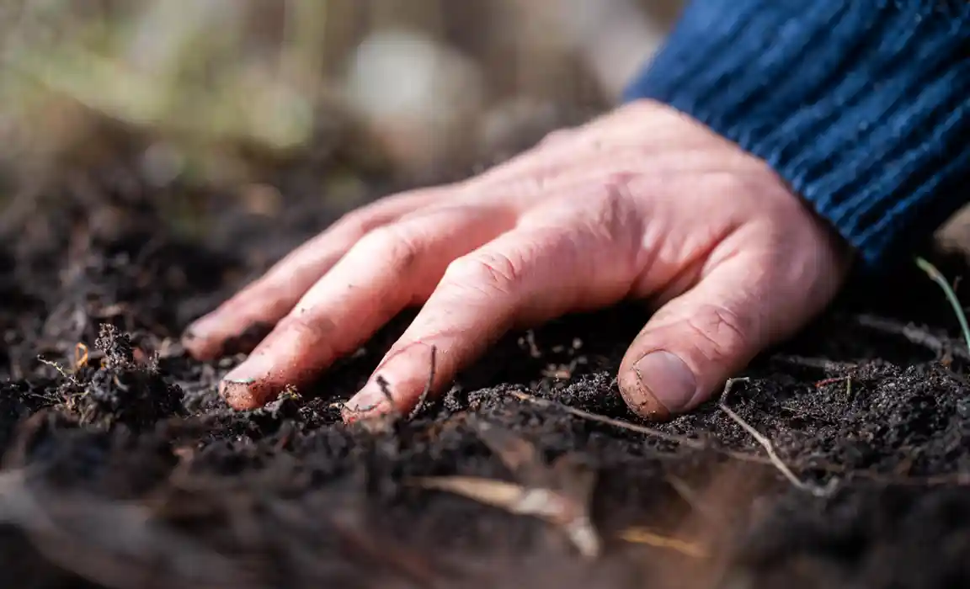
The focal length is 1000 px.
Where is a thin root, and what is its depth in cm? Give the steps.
Position in the image: (636, 427)
Opposite edges: (508, 392), (768, 462)
Apparent size = √((768 − 508)² + (462 − 392)²) = 269 px
True size ≈ 8.2 cm
Depth = focal length × true size ÷ apparent size = 1000 × 8.2 ÷ 269 = 30.5 cm
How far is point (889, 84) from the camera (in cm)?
43.3
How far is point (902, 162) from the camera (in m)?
0.424
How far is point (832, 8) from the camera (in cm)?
44.5
